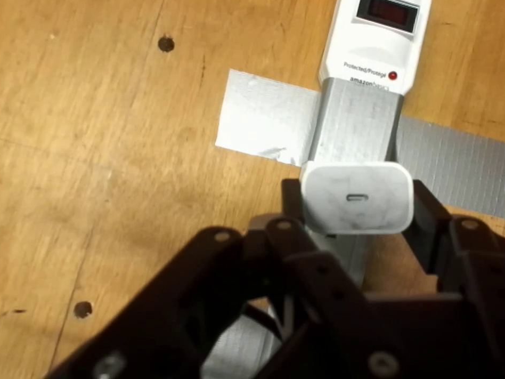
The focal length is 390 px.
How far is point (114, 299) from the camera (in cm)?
22.1
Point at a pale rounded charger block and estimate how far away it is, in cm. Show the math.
Position in the image: (359, 195)
Opposite edges: (302, 197), (413, 198)
Apparent size = √((413 - 302)² + (198 - 197)²) = 111 px
Physical size ≈ 4.2 cm
Depth = focal length × physical size / apparent size = 390 × 4.2 / 111 = 14.8 cm
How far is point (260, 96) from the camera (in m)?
0.234
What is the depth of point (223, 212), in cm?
22.8
